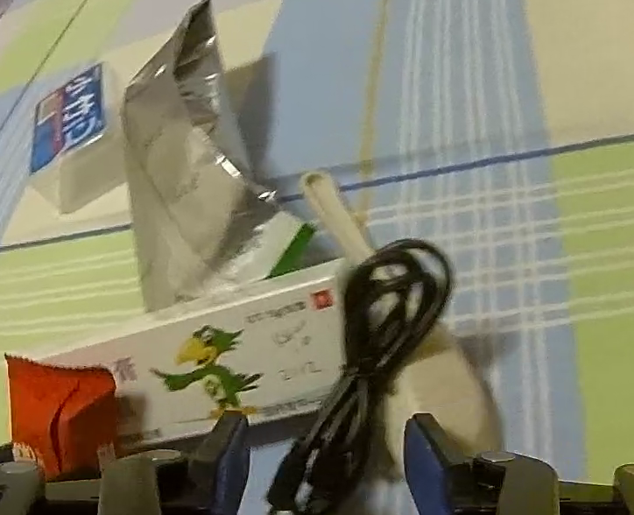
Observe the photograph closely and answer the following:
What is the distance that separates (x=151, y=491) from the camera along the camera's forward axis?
85 mm

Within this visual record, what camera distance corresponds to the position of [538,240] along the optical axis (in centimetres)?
21.6

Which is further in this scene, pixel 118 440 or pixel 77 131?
pixel 77 131

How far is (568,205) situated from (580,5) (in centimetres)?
12.5

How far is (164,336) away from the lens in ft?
0.630

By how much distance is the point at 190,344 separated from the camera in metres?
0.192

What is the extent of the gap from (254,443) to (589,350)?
4.38 inches

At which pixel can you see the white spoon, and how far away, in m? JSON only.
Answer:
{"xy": [444, 379], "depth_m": 0.177}

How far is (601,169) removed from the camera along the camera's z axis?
223 mm

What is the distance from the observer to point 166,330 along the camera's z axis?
0.629ft

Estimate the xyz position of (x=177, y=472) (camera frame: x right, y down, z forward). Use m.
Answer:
(-0.022, 0.033, 0.096)

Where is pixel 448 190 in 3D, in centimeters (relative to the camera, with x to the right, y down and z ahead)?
(5.0, -2.5, 24.4)

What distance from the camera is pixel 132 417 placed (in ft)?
0.651

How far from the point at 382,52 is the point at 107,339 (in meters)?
0.199

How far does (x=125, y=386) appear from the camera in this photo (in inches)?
7.72

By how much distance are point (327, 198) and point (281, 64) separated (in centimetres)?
11.3

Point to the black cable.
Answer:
(369, 366)

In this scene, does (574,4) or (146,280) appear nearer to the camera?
(146,280)

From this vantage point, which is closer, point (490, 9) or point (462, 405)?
point (462, 405)
